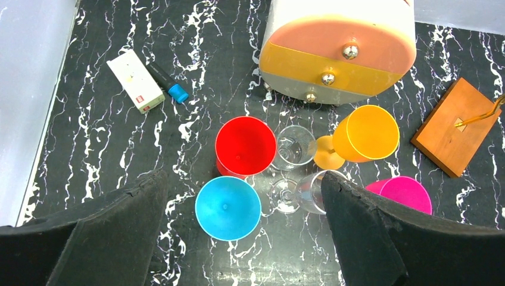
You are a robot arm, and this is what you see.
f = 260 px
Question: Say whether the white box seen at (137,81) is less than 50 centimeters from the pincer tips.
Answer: Yes

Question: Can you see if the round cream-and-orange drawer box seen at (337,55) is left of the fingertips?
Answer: No

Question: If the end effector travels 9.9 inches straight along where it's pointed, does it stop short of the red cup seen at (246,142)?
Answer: No

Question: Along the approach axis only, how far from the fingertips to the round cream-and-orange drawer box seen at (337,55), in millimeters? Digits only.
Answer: 259

